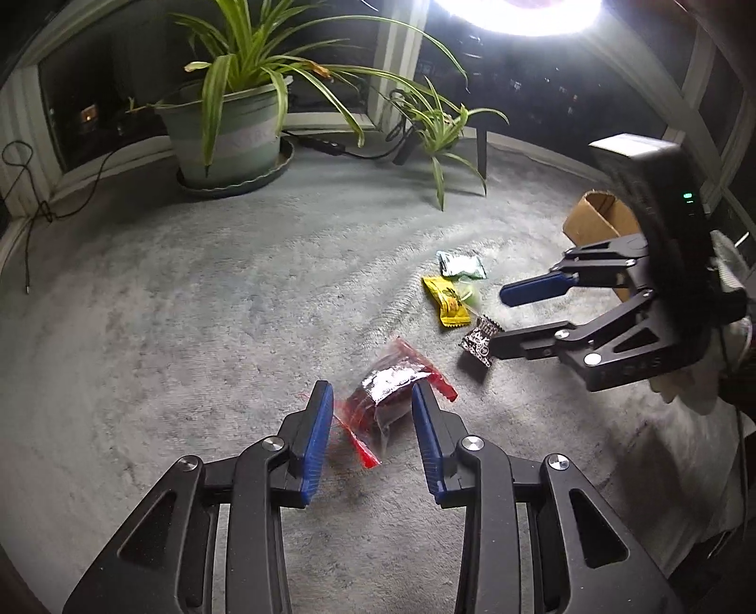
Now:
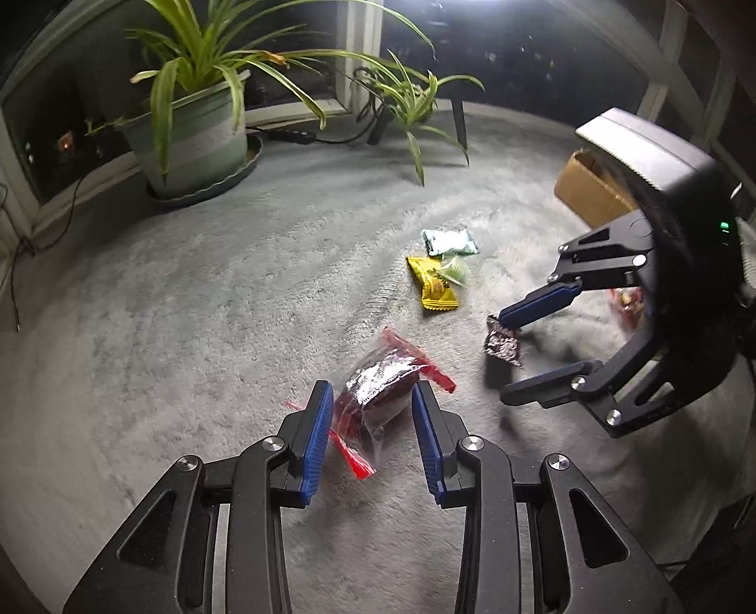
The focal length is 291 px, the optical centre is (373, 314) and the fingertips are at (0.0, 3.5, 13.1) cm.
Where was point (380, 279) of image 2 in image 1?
[396, 293]
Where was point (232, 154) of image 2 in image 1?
[267, 154]
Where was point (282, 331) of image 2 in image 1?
[301, 329]
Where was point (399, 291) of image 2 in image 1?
[412, 305]
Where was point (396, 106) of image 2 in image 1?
[425, 130]
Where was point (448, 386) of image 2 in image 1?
[451, 394]
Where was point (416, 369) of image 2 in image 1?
[425, 375]
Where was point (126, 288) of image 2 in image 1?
[148, 269]
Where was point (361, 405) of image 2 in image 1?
[375, 401]
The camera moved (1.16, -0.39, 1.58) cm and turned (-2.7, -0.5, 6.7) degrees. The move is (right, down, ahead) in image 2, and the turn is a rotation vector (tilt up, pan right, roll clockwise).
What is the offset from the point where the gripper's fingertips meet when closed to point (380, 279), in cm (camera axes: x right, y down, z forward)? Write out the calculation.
Match in image 1: (396, 293)
Lens distortion: small
Without the rotation = (396, 293) rotated by (2.7, 0.5, -6.7) degrees = (395, 276)
Disparity in x = 395 - 380 = 15 px
Pixels from centre = 395 - 373 = 22 px
Depth = (focal length * move right - pixels from centre * move ahead) / disparity = (291 * 1.16 - 22 * 1.58) / 15 = (337.56 - 34.76) / 15 = 302.8 / 15 = 20.2 cm
Right of the camera = (x - centre x) * depth / focal length = (380 - 373) * 20.2 / 291 = 0.5 cm
Down from the camera = (y - centre y) * depth / focal length = (279 - 314) * 20.2 / 291 = -2.4 cm
From the fingertips = (right, down, depth) - fingertips = (0.5, -2.4, 20.2) - (0.0, 3.5, 13.1) = (0.5, -5.9, 7.1) cm
Would the fingertips close on that exact spot? no
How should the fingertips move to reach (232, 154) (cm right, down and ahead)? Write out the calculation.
Match in image 1: (267, 154)
Lens distortion: too large to triangulate
Depth ~ 23.2 cm
Right of the camera ~ -14.0 cm
Down from the camera ~ -15.9 cm
From the fingertips = (right, down, depth) - fingertips = (-14.0, -15.9, 23.2) - (0.0, 3.5, 13.1) = (-14.0, -19.4, 10.1) cm
Would the fingertips close on that exact spot? no
